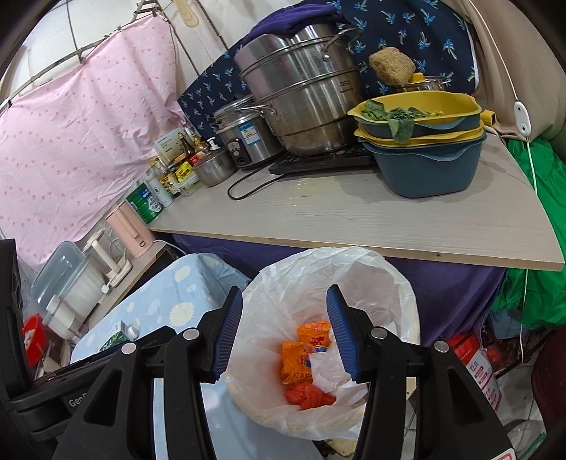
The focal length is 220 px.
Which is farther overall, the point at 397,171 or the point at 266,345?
the point at 266,345

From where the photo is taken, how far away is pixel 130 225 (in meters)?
0.759

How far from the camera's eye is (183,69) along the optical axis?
940 mm

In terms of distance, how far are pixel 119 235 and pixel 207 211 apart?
502 mm

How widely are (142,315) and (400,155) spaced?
0.598 metres

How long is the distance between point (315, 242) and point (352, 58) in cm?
41.4

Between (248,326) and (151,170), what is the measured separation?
116.1 centimetres

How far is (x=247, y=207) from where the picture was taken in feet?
1.748

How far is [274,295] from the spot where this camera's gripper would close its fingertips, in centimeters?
21.4

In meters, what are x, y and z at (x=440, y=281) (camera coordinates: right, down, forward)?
(0.322, 0.090, 0.362)

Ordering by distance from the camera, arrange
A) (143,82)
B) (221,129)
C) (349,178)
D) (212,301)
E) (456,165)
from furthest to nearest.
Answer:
(143,82) → (221,129) → (349,178) → (212,301) → (456,165)

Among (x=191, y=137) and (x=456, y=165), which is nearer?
(x=456, y=165)

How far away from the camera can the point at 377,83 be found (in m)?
0.571

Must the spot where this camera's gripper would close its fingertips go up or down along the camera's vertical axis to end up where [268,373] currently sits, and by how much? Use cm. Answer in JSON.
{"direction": "down", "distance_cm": 17.8}

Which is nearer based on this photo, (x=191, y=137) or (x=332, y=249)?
(x=332, y=249)

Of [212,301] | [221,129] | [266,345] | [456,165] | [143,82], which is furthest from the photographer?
[143,82]

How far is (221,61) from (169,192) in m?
0.704

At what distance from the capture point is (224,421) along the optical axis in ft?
0.649

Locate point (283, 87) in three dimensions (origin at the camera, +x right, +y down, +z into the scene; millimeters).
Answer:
(-3, -312, 379)

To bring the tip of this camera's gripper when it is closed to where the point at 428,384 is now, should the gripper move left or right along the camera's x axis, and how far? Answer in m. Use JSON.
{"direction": "right", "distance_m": 0.051}

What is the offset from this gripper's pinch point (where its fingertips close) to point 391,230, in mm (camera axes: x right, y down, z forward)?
(149, -46, 152)

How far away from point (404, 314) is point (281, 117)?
436 mm

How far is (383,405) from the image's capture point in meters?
0.045

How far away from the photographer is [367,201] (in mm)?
356

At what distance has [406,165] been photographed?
0.855 feet

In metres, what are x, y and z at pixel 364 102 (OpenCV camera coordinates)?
(0.157, -0.268, 0.354)

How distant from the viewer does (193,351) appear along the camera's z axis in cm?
7.1
